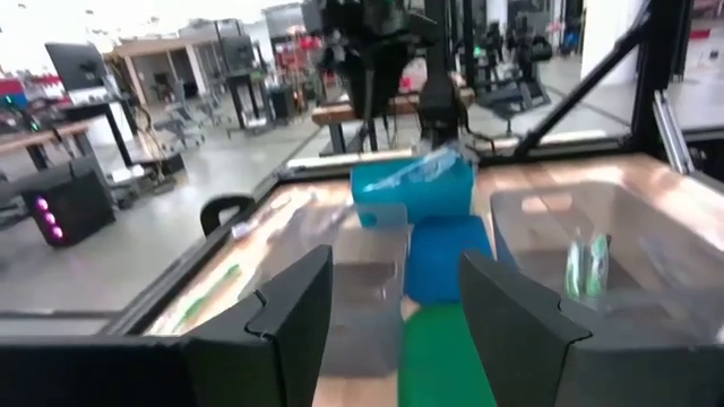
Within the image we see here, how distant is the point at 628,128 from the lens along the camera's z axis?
27.63 inches

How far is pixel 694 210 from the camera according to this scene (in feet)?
1.568

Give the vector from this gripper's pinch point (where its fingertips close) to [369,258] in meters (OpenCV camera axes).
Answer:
(-0.005, 0.045, 0.353)

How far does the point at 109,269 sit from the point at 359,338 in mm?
2792

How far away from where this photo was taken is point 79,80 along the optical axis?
3121 mm

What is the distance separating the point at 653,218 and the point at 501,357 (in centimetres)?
36.2

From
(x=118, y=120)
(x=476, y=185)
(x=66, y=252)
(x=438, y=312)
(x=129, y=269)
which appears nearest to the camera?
(x=438, y=312)

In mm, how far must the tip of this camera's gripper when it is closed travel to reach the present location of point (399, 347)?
234

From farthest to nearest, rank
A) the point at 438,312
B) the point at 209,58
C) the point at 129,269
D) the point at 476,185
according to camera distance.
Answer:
the point at 209,58 > the point at 129,269 > the point at 476,185 > the point at 438,312

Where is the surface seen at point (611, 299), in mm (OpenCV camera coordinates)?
(172, 64, 254)

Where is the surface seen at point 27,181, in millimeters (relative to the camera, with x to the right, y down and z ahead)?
(-2662, -207, 2864)

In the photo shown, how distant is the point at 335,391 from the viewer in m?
0.307

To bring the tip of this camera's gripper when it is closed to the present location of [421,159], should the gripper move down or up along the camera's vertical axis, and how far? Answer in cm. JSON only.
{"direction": "up", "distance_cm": 10.0}

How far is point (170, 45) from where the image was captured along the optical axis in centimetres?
443.7

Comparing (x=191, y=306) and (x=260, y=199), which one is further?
(x=260, y=199)

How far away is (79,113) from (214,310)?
366.3cm

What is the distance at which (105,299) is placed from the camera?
2.121m

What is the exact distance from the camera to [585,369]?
2.16 inches

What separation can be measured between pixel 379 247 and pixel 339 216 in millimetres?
62

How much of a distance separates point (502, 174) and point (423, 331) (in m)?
0.439

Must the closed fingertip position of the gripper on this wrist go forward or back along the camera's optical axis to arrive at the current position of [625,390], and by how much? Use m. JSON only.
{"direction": "back", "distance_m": 0.062}

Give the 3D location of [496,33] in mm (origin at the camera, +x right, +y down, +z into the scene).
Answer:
(726, -967, 2019)

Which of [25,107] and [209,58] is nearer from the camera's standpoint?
[25,107]

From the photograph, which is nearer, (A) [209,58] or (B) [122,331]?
(B) [122,331]

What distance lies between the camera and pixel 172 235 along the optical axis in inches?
110.76

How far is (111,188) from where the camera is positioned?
3.481m

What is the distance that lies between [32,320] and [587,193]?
275.1cm
